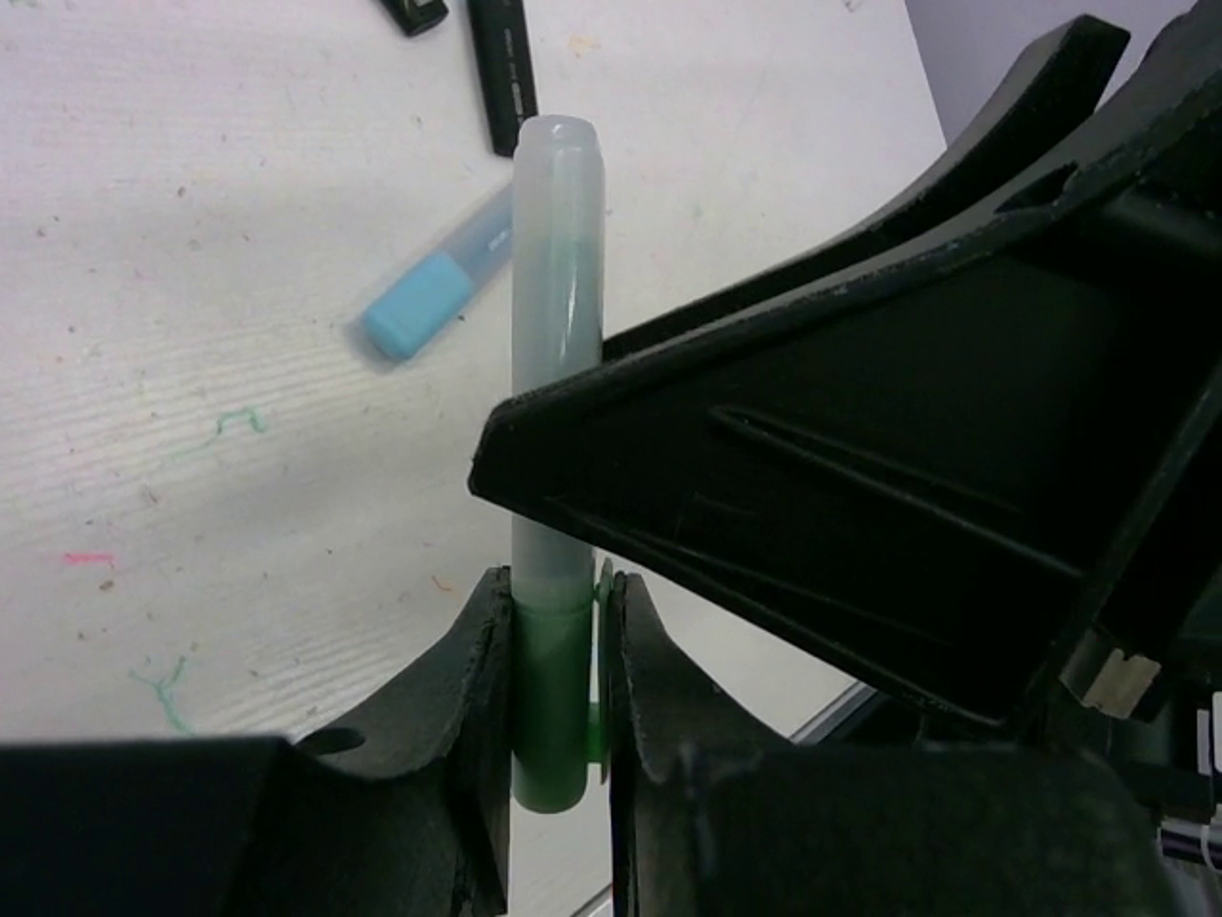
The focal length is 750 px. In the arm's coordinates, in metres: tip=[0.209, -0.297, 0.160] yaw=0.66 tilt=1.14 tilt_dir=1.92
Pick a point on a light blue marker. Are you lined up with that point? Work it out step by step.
Light blue marker: at (430, 295)
Going straight down, the gripper lands at: (581, 587)
Error right in the picture ≈ 0.013 m (measured in the arm's xy plane; from this camera angle, the point appears left of the landing spot)
Error up in the picture ≈ 0.114 m
Picture right, in the arm's axes = (cos(yaw), sin(yaw)) = (cos(0.66), sin(0.66)) = (0.790, 0.613)
Picture up, in the arm's axes = (-sin(yaw), cos(yaw)) = (-0.613, 0.790)
Move = error right × picture right + error up × picture up = 0.013 × (0.790, 0.613) + 0.114 × (-0.613, 0.790) = (-0.060, 0.098) m
Goal = tip + move = (0.209, -0.297) + (-0.060, 0.098) = (0.149, -0.199) m
Length of the move = √((-0.060)² + 0.098²) = 0.115 m
Lined up (within 0.02 m)? 0.115 ≥ 0.02, so no
